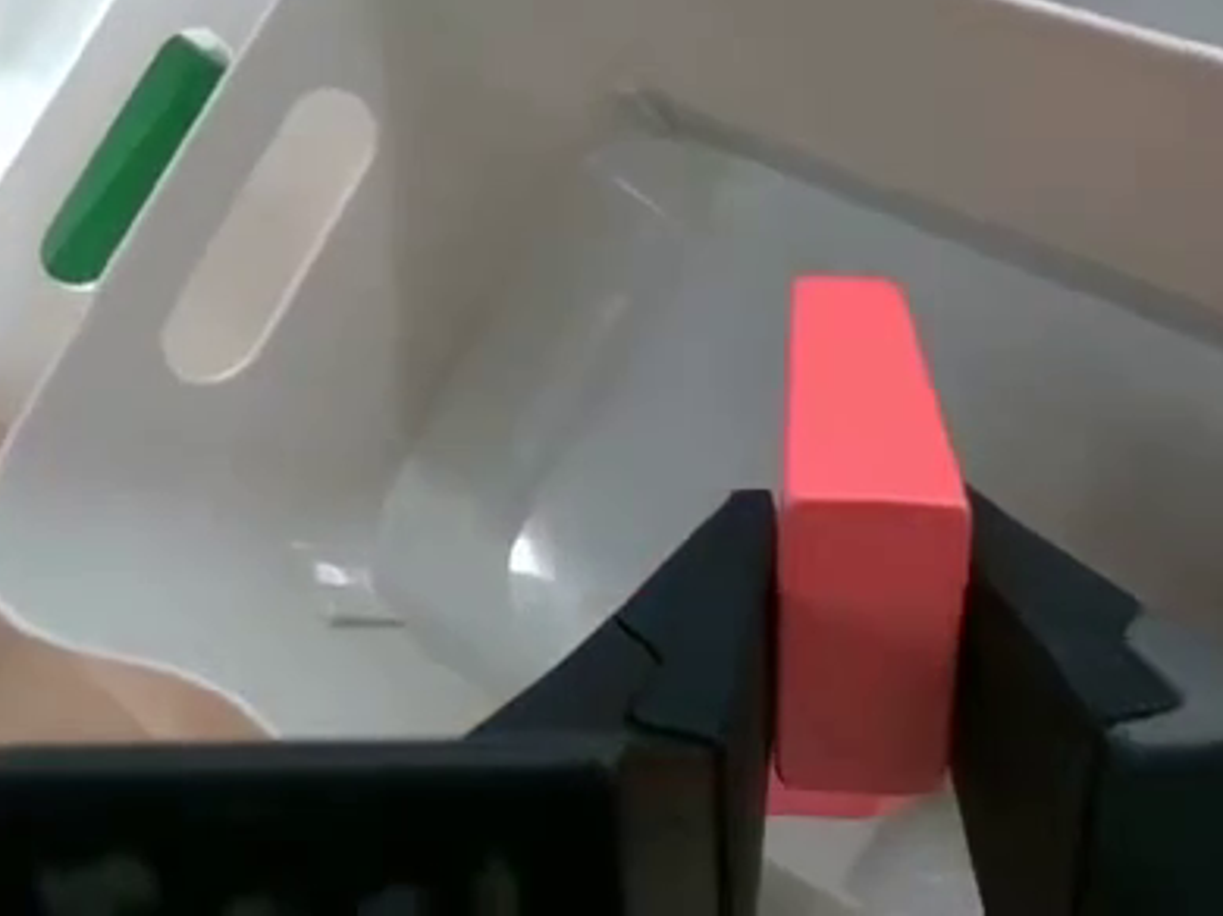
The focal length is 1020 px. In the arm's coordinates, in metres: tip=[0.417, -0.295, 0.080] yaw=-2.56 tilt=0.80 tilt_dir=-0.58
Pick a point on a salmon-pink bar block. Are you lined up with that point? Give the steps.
Salmon-pink bar block: at (863, 494)
Where the gripper would land if it went straight down: (846, 528)
Offset right in the image ≈ 0.010 m
Offset up in the image ≈ -0.003 m
Image right, in the arm's axes = (cos(yaw), sin(yaw)) = (cos(-2.56), sin(-2.56)) = (-0.836, -0.549)
Image up, in the arm's axes = (-sin(yaw), cos(yaw)) = (0.549, -0.836)
Move = offset right · image right + offset up · image up = 0.010 · (-0.836, -0.549) + (-0.003) · (0.549, -0.836) = (-0.010, -0.003) m
Target = tip + move = (0.417, -0.295) + (-0.010, -0.003) = (0.407, -0.298) m
Length of the move = √((-0.010)² + (-0.003)²) = 0.010 m
Lined up (within 0.02 m)? 0.010 < 0.02, so yes
